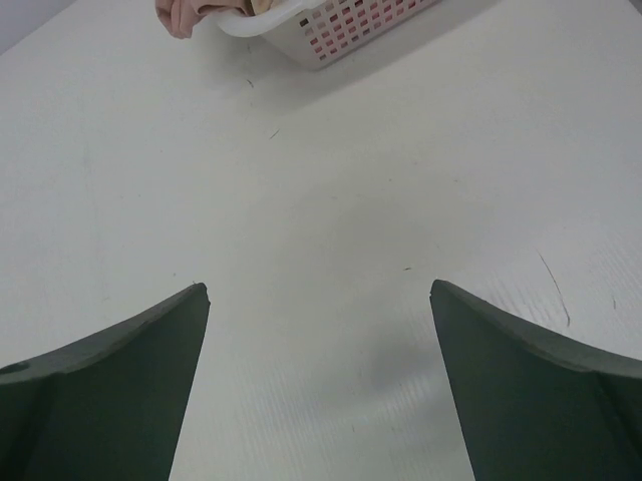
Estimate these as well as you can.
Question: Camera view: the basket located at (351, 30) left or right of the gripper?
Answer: right

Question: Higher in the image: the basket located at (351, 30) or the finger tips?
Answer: the basket located at (351, 30)

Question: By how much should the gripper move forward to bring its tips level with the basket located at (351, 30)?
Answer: 25.1 cm

